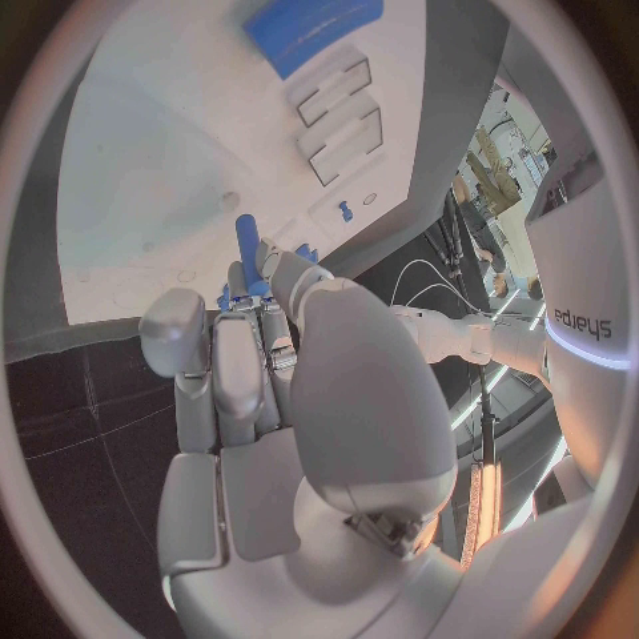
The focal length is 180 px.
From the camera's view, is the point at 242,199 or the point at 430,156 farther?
the point at 430,156

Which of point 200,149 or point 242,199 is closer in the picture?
point 200,149

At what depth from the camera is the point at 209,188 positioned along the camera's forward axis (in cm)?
11.5

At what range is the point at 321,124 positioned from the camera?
0.100m

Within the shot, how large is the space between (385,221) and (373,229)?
0.031 m

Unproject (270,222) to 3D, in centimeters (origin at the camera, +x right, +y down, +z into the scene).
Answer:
(-4.9, -8.9, 19.4)

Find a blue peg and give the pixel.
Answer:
(248, 240)

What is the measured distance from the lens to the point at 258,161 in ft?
0.391

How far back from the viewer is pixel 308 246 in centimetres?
26.5

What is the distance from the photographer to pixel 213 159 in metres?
0.097

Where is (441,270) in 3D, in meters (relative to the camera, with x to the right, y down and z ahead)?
(0.534, -0.159, 0.628)

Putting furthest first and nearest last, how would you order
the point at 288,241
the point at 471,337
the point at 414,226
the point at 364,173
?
the point at 414,226 > the point at 471,337 > the point at 288,241 > the point at 364,173

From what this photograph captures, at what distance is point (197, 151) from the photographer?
8.5cm

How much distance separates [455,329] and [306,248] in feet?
1.306

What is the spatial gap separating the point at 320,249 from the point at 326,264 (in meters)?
0.101

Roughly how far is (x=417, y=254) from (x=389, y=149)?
1.953ft

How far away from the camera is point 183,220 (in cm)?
12.3

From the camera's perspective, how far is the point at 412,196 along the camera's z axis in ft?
0.975
